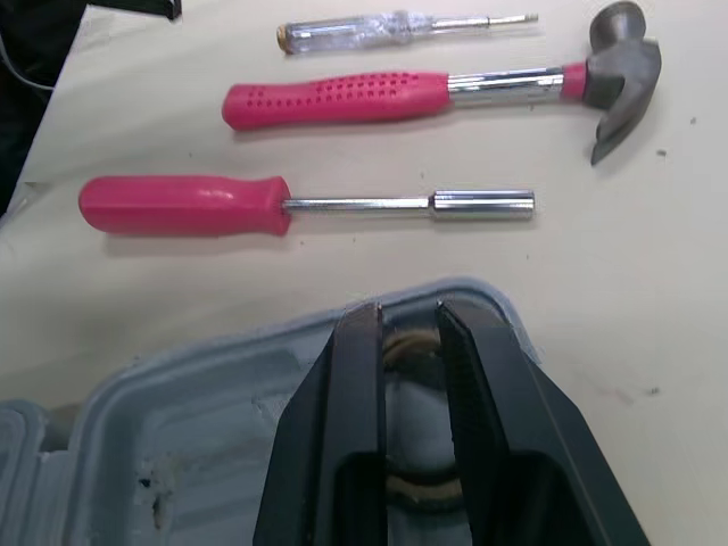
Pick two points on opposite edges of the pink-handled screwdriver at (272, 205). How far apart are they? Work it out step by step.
True size ≈ 17.9 cm
Opposite edges: (80, 205), (534, 205)
Size in pixels = 534 - 80 = 454 px
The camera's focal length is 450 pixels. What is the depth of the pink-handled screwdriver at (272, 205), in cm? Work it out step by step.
Depth = focal length × true size / size in pixels = 450 × 17.9 / 454 = 17.7 cm
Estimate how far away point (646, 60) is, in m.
0.17
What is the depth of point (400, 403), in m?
0.12
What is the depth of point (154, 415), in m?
0.14
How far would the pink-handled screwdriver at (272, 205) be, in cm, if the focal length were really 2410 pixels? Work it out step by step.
Depth = focal length × true size / size in pixels = 2410 × 17.9 / 454 = 95.0 cm
